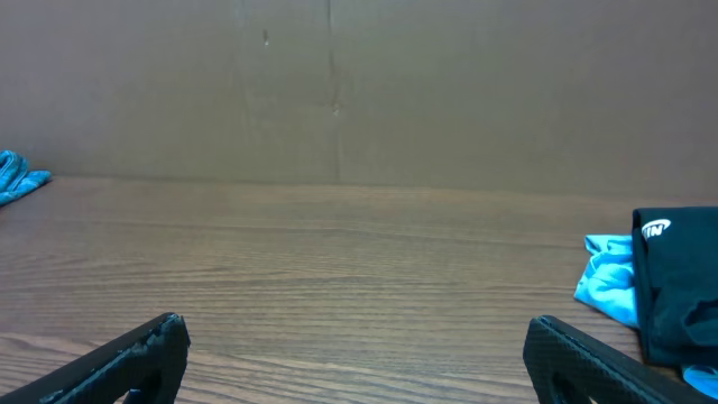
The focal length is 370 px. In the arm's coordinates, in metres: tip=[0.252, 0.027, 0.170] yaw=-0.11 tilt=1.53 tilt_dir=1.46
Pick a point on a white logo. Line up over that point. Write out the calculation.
White logo: pixel (654, 228)
Spot straight below the gripper: below the picture
Error right in the picture ~ 0.289 m
Error up in the picture ~ 0.234 m
Picture right, in the arm's axes = (cos(yaw), sin(yaw)) = (cos(-0.11), sin(-0.11)) = (0.994, -0.110)
Picture up, in the arm's axes = (-sin(yaw), cos(yaw)) = (0.110, 0.994)
Move = error right * picture right + error up * picture up = 0.289 * (0.994, -0.110) + 0.234 * (0.110, 0.994) = (0.313, 0.201) m
Target = tip + move = (0.252, 0.027) + (0.313, 0.201) = (0.565, 0.228) m
Length of the move = sqrt(0.313**2 + 0.201**2) = 0.372 m
Lined up before the move (within 0.02 m)? 0.372 >= 0.02, so no
